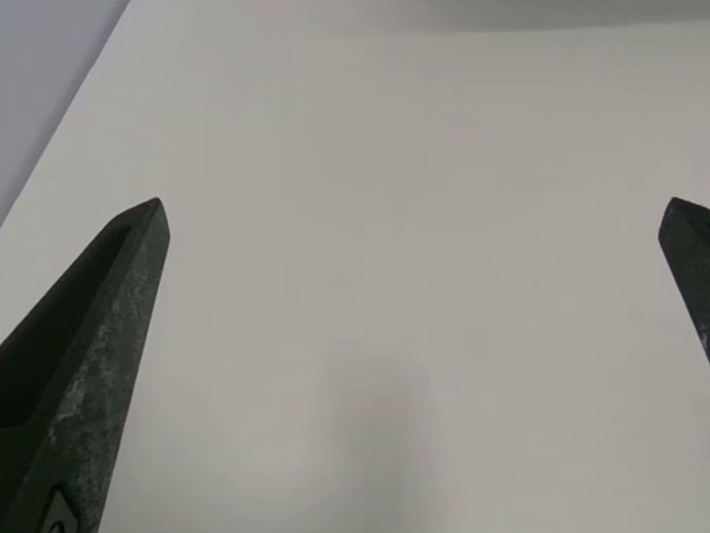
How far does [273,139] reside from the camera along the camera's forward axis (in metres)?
0.370

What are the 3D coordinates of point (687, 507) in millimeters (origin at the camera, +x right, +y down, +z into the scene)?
(115, 83, 231)

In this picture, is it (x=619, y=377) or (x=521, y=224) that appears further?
(x=521, y=224)

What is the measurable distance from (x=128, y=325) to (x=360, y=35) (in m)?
0.354

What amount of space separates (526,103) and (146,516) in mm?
272

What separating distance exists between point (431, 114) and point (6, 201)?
24.5 cm

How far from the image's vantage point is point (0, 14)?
0.363 metres

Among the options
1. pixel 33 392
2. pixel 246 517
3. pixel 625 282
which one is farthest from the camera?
pixel 625 282

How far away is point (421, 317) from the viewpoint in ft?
0.952

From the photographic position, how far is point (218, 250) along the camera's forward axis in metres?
0.329

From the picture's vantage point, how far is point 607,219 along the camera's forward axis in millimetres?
305

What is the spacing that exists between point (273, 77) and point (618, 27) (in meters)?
0.209

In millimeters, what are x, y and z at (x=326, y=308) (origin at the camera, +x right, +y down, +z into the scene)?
(-13, 19, 300)

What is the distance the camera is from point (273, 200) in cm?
34.3

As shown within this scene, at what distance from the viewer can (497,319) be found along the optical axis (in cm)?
28.4

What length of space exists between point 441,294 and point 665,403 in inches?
3.88

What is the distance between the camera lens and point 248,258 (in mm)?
323

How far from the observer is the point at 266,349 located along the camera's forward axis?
0.958 ft

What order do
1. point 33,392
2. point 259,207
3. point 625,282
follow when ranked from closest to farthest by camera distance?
point 33,392 → point 625,282 → point 259,207

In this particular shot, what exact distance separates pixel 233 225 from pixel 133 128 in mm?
110

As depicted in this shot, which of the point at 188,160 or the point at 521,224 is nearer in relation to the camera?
the point at 521,224

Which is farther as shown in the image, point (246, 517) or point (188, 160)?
point (188, 160)

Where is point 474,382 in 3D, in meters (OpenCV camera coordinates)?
(0.048, 0.046, 0.269)
